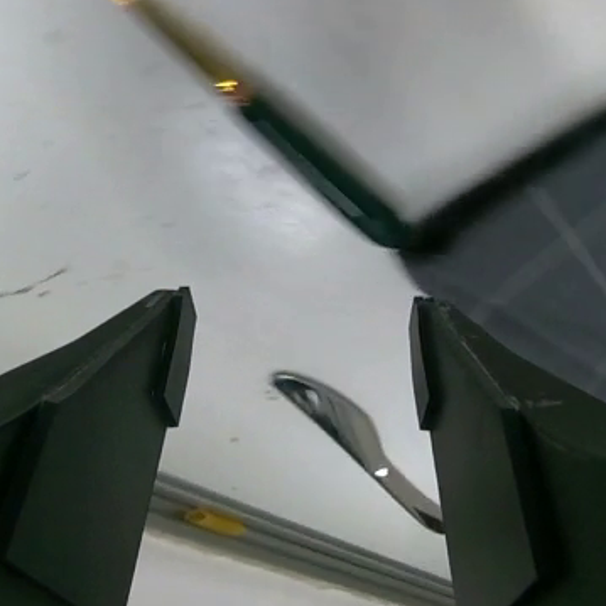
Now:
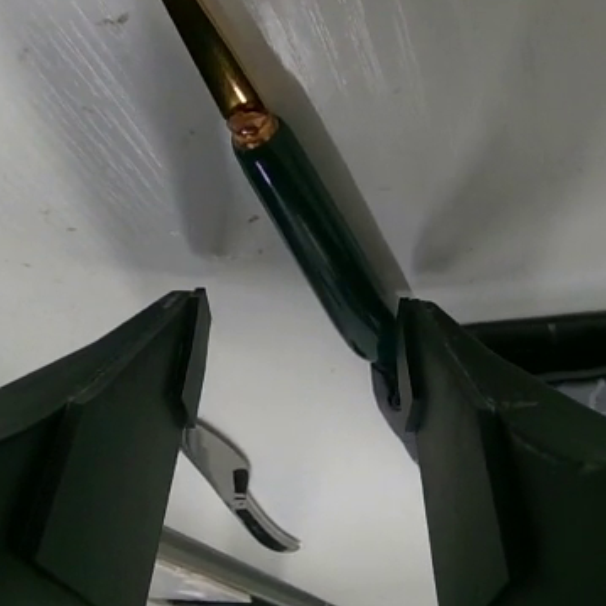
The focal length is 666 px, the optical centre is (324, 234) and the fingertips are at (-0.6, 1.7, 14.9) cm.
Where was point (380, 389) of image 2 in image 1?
[415, 272]
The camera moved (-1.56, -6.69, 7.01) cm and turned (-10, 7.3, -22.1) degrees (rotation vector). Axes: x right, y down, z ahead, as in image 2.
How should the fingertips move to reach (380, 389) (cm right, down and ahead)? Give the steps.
Match in image 1: (415, 272)
Lens distortion: small
Corrected for the turn = (415, 272) rotated by (10, -7.3, 22.1) degrees = (333, 173)
Parallax in y = 173 − 389 = -216 px
Pixels from centre = 173 − 234 = -61 px
Depth = (focal length × move down − pixels from centre × move ahead) / parallax = (666 × (-6.69) − (-61) × 7.01) / (-216) = (-4455.54 − (-427.61)) / (-216) = -4027.93 / (-216) = 18.6 cm
Right of the camera = (x − centre x) × depth / focal length = (380 − 324) × 18.6 / 666 = 1.6 cm
Down from the camera = (y − centre y) × depth / focal length = (389 − 234) × 18.6 / 666 = 4.3 cm
From the fingertips = (right, down, depth) − fingertips = (1.6, 4.3, 18.6) − (-0.6, 1.7, 14.9) = (2.2, 2.6, 3.7) cm
If I closed now, would that point be between the fingertips? no
